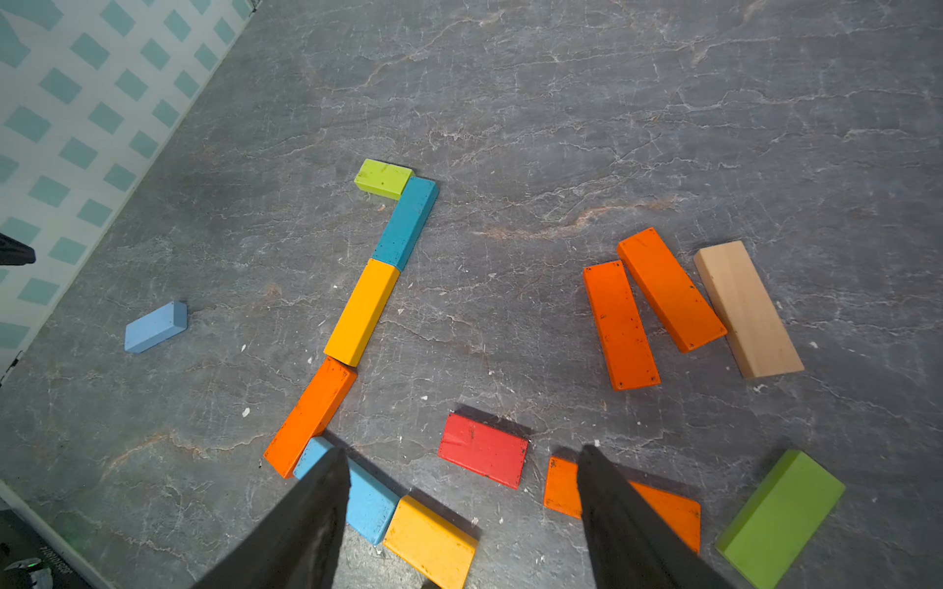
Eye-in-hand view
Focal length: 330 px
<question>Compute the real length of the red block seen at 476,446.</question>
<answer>6.0 centimeters</answer>
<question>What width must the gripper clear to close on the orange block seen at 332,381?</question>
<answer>3.2 centimeters</answer>
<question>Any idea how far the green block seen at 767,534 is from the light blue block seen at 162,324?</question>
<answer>52.5 centimeters</answer>
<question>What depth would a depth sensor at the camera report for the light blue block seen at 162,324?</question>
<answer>34.6 centimeters</answer>
